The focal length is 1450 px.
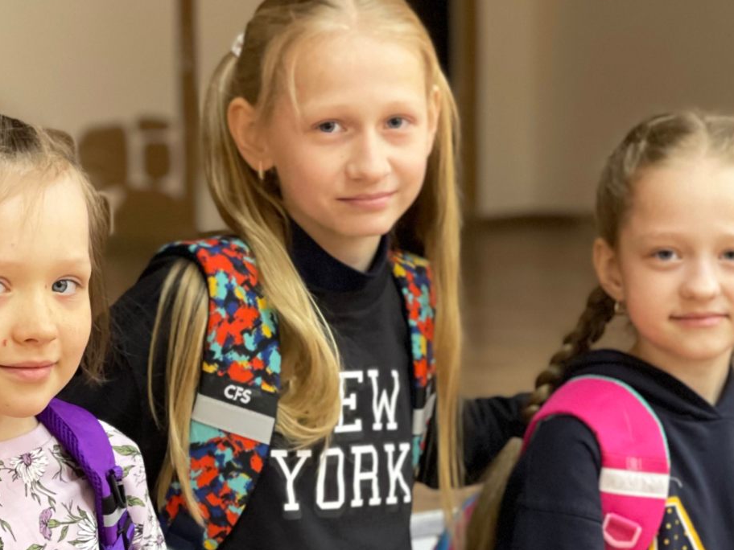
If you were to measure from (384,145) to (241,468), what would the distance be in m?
0.40

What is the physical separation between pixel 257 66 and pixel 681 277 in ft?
1.86

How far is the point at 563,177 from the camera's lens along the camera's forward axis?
935 centimetres

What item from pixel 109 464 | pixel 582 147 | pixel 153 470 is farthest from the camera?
pixel 582 147

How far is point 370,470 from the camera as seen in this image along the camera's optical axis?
1676 mm

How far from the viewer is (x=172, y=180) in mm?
6721

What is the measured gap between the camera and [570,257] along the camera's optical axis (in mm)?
7617

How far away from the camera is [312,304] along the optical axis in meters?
1.65

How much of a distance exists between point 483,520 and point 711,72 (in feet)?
23.8

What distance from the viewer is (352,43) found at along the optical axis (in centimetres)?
164

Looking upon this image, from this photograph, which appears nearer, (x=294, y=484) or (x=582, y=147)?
(x=294, y=484)

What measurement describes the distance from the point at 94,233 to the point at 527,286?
16.6 ft

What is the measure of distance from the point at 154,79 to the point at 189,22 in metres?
0.30

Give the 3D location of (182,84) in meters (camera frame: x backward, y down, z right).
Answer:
(-6.76, -0.89, -0.86)

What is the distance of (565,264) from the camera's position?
7.30 meters

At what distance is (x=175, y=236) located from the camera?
6770mm

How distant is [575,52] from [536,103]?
42 centimetres

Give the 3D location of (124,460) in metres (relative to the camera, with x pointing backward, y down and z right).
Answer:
(-1.39, 0.18, -0.23)

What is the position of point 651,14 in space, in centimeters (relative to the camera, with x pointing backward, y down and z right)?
(-885, -158, 172)

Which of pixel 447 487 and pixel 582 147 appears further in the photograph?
pixel 582 147

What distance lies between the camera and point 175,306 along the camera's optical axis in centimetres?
158

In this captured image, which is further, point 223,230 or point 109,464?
point 223,230

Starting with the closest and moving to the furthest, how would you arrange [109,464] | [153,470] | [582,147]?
1. [109,464]
2. [153,470]
3. [582,147]
